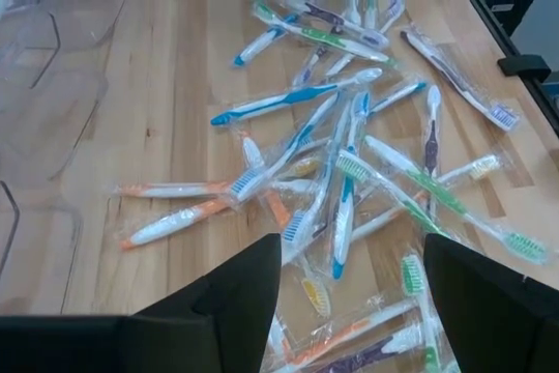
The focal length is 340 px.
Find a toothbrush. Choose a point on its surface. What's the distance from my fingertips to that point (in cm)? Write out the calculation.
Where the fingertips would meet: at (359, 248), depth ≈ 11.0 cm
Toothbrush: at (518, 244), depth ≈ 25.5 cm
Forward = object depth − fingertip depth = 25.5 − 11.0 = 14.5 cm
Right of the fingertips ≈ 13.5 cm
Down from the fingertips ≈ 2.2 cm
Straight-line distance = √(forward² + right² + down²) = √(14.5² + 13.5² + 2.2²) = 19.9 cm
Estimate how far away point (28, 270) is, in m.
0.263
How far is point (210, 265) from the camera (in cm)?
27.2
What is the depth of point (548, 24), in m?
1.900
